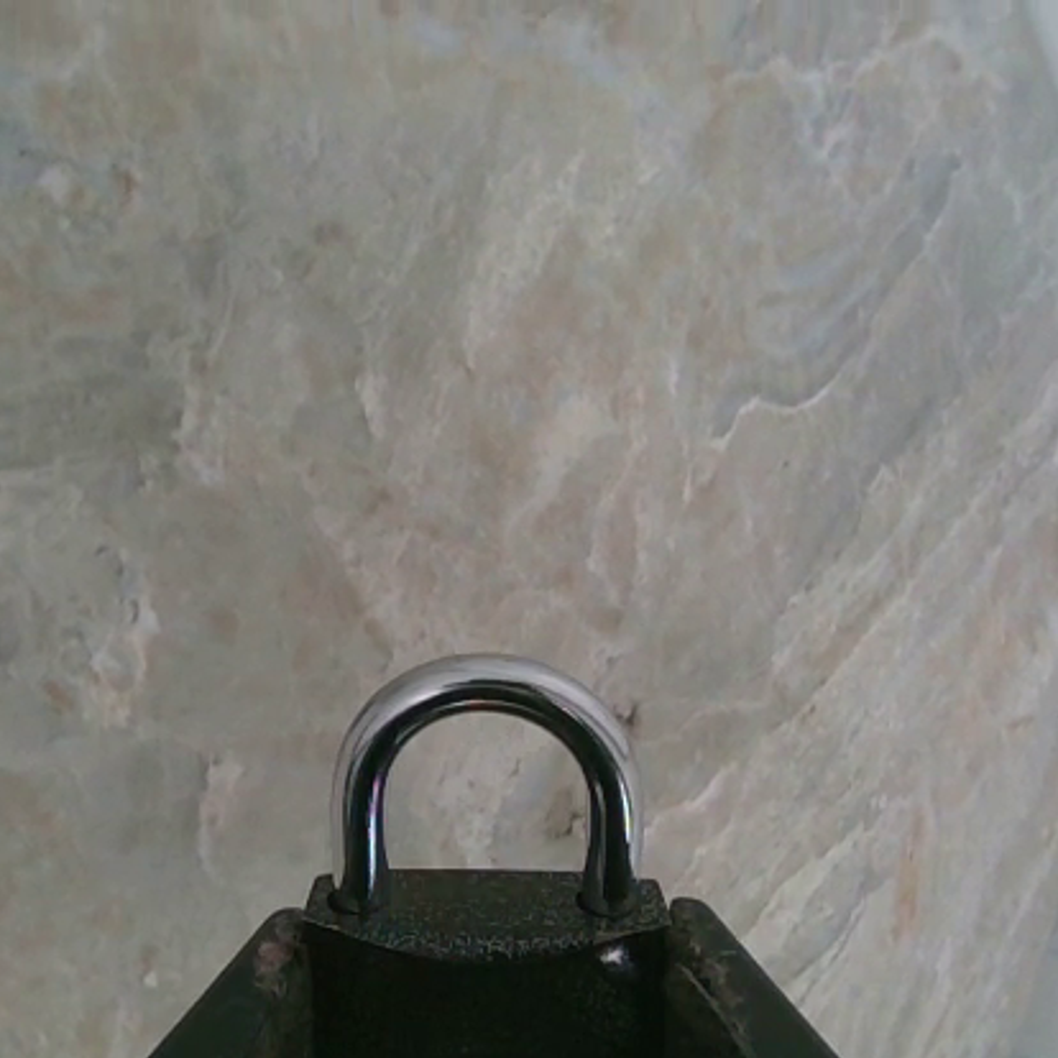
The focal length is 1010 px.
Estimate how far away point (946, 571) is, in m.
0.396
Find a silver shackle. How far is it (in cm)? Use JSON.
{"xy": [517, 688], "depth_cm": 9.2}
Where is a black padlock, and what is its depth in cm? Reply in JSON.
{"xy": [484, 997], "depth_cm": 8.7}
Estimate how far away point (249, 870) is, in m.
0.218
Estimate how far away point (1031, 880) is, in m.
0.497
